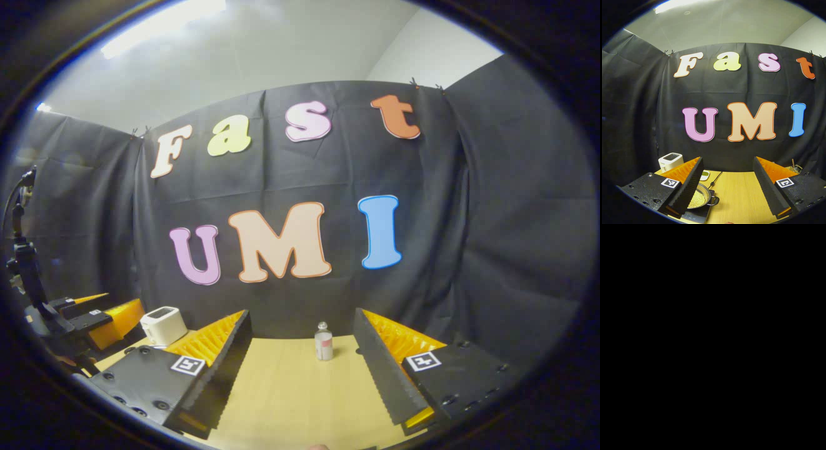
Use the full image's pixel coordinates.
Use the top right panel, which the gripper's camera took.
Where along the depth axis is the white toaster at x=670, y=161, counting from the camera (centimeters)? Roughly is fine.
The white toaster at x=670, y=161 appears at a camera distance of 56 centimeters.

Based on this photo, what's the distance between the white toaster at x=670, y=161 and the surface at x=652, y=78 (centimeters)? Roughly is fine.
As the crow flies, the white toaster at x=670, y=161 to the surface at x=652, y=78 is 86 centimeters.

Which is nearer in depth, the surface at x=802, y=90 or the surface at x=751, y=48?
Measured from the camera, the closer of the surface at x=802, y=90 and the surface at x=751, y=48 is the surface at x=802, y=90.

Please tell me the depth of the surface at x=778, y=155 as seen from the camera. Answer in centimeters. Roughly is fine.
Seen from the camera, the surface at x=778, y=155 lies at a depth of 58 centimeters.

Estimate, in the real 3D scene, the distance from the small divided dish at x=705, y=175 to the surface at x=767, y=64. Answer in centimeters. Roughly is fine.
Between the small divided dish at x=705, y=175 and the surface at x=767, y=64, the distance is 109 centimeters.

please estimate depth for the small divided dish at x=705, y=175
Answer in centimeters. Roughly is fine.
Relative to the camera, the small divided dish at x=705, y=175 sits at a depth of 61 centimeters.

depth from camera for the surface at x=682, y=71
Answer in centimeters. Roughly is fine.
The surface at x=682, y=71 sits 83 centimeters from the camera.

